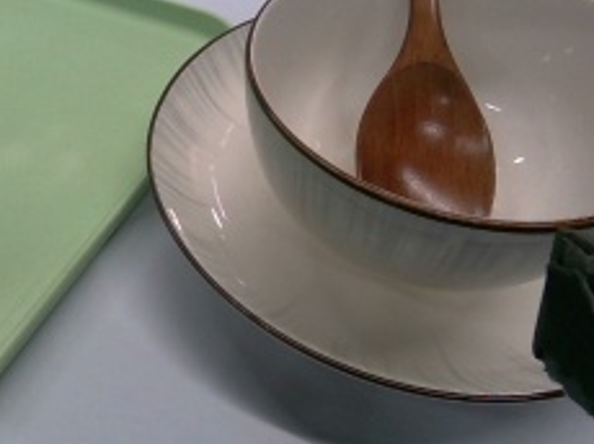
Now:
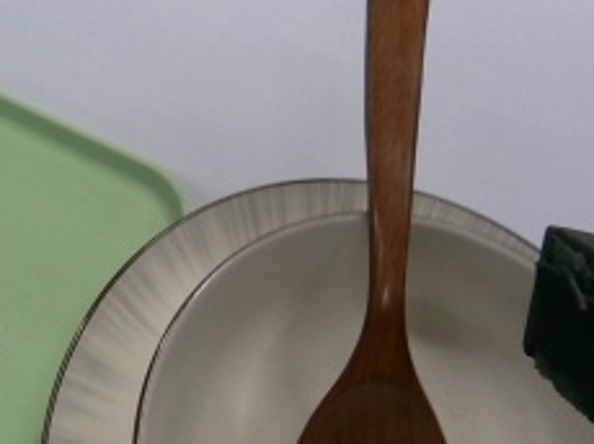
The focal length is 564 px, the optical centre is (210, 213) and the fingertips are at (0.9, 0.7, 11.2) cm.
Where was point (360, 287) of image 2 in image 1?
[402, 7]
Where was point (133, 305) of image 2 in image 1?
[204, 85]
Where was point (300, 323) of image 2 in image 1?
[350, 73]
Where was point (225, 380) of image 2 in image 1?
[293, 109]
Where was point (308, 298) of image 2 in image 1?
[356, 45]
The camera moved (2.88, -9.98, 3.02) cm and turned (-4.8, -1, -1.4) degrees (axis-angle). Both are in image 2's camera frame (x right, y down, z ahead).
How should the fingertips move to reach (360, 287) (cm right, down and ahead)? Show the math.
Match in image 1: (402, 7)
Lens distortion: small
Corrected for the turn = (402, 7) rotated by (4.8, 1, 1.4) degrees = (426, -45)
Disparity in y = -45 - 287 = -332 px
Pixels from centre = -45 - 213 = -258 px
Depth = (focal length * move down - pixels from centre * move ahead) / disparity = (564 * (-9.98) - (-258) * 3.02) / (-332) = (-5628.72 - (-779.16)) / (-332) = -4849.56 / (-332) = 14.6 cm
Right of the camera = (x - centre x) * depth / focal length = (360 - 210) * 14.6 / 564 = 3.9 cm
Down from the camera = (y - centre y) * depth / focal length = (287 - 213) * 14.6 / 564 = 1.9 cm
From the fingertips = (right, down, depth) - fingertips = (3.9, 1.9, 14.6) - (0.9, 0.7, 11.2) = (3.0, 1.2, 3.4) cm
Between the fingers? no
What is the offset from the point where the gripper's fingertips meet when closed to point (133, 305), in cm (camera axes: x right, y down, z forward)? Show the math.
Match in image 1: (204, 85)
Lens distortion: small
Corrected for the turn = (204, 85) rotated by (4.8, 1, 1.4) degrees = (218, 34)
Disparity in y = 34 - 305 = -271 px
Pixels from centre = 34 - 213 = -179 px
Depth = (focal length * move down - pixels from centre * move ahead) / disparity = (564 * (-9.98) - (-179) * 3.02) / (-271) = (-5628.72 - (-540.58)) / (-271) = -5088.14 / (-271) = 18.8 cm
Right of the camera = (x - centre x) * depth / focal length = (133 - 210) * 18.8 / 564 = -2.6 cm
Down from the camera = (y - centre y) * depth / focal length = (305 - 213) * 18.8 / 564 = 3.1 cm
From the fingertips = (right, down, depth) - fingertips = (-2.6, 3.1, 18.8) - (0.9, 0.7, 11.2) = (-3.5, 2.4, 7.6) cm
Between the fingers? no
